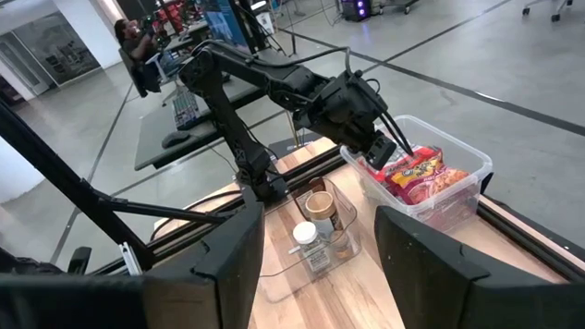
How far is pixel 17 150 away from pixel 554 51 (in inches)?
137.15

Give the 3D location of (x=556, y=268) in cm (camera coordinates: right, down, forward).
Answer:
(42.6, 16.7, 47.7)

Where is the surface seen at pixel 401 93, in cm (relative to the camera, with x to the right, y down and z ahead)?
(101.8, -66.0, 279.4)

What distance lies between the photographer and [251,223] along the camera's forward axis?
8.7 cm

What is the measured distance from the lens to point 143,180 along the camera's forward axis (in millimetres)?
3067

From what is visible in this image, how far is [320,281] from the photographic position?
1.996 ft

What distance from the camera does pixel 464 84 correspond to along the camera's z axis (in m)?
2.57

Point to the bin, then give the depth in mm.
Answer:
(456,194), 514 mm

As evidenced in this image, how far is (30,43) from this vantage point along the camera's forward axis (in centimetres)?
551.0

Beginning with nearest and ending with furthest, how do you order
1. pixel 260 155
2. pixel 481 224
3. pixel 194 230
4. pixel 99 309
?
pixel 99 309
pixel 481 224
pixel 260 155
pixel 194 230

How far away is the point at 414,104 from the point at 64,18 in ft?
21.18

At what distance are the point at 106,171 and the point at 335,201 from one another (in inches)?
140.83

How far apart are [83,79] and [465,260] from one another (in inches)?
313.52

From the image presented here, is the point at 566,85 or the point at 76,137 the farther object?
the point at 76,137

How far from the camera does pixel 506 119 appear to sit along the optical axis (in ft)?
6.79

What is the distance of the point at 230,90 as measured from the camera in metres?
1.25

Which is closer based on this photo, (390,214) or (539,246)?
(390,214)

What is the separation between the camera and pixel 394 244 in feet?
0.29
